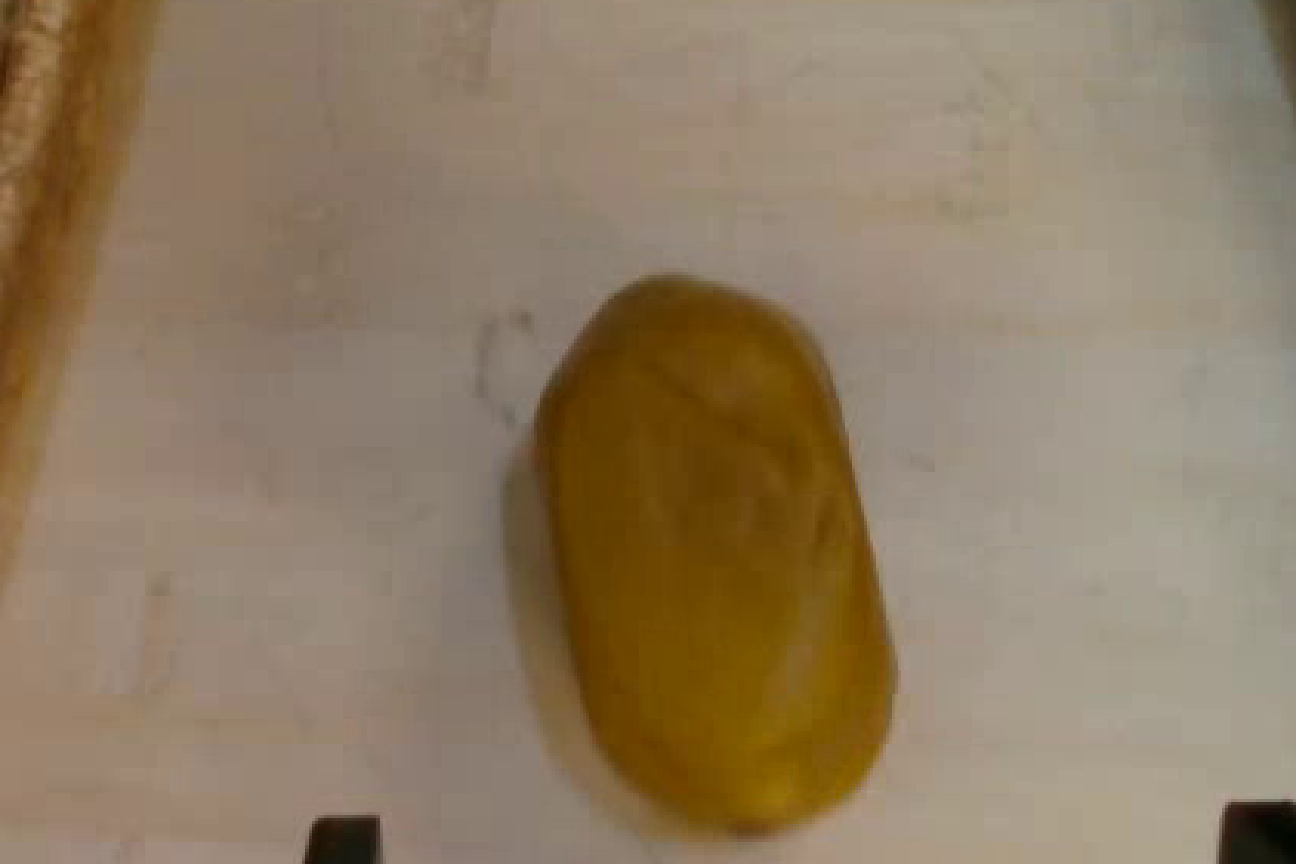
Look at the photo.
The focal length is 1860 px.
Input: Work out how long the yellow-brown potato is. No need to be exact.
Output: 4 inches.
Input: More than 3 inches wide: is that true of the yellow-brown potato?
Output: No.
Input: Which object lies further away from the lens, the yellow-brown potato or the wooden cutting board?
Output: The wooden cutting board.
